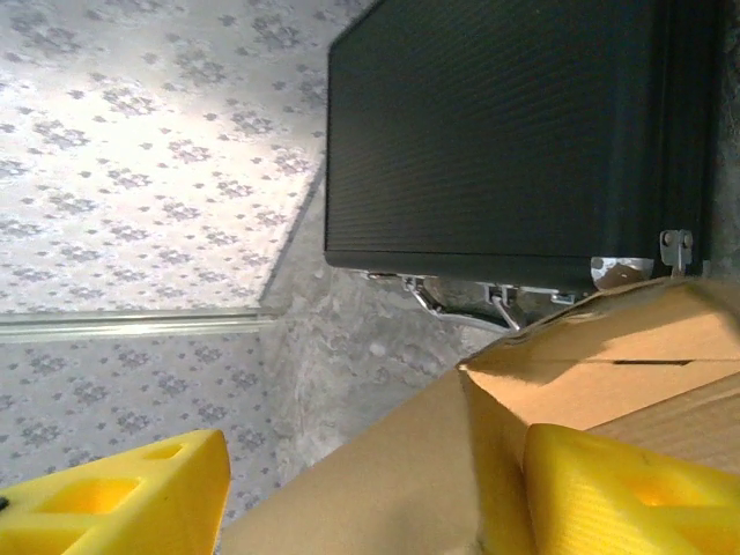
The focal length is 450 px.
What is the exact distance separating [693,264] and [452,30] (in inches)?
6.75

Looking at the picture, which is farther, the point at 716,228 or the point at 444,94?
the point at 444,94

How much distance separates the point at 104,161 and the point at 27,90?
0.105 m

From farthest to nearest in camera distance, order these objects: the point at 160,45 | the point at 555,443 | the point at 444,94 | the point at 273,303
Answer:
the point at 273,303, the point at 160,45, the point at 444,94, the point at 555,443

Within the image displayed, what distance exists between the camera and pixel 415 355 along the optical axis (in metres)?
0.400

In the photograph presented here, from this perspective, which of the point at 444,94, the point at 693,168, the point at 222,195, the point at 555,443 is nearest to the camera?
the point at 555,443

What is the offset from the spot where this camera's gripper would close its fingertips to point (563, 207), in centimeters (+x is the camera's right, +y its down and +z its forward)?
(7.8, -6.4, 9.1)

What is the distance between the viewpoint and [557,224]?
18.7 cm

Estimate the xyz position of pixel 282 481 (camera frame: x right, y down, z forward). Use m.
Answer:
(-0.149, 0.342, 0.754)

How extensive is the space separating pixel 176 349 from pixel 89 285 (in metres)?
0.198

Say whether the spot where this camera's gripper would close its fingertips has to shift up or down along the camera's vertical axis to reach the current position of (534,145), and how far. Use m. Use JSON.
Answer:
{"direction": "up", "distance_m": 0.094}

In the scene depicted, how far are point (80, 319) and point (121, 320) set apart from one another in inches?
2.60

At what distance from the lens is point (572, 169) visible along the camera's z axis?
0.592ft

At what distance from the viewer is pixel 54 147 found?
1.638 feet

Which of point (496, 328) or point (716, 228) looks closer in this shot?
point (716, 228)

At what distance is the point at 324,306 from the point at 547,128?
0.433 metres

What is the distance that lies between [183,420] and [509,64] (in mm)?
795

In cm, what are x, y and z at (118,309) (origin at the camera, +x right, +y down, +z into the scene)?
(-46.3, 5.7, 82.0)

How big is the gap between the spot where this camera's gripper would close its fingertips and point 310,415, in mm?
569

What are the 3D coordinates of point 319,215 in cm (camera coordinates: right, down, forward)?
(-6.9, -8.3, 60.4)

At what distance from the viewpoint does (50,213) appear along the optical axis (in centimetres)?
58.2

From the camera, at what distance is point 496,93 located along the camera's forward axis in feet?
0.719

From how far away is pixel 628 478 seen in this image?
0.233ft

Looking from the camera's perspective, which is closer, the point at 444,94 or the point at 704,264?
the point at 704,264

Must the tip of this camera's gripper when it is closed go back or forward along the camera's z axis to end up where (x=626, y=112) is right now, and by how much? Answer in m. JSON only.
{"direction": "forward", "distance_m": 0.070}

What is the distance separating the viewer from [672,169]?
167 millimetres

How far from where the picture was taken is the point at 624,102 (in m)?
0.164
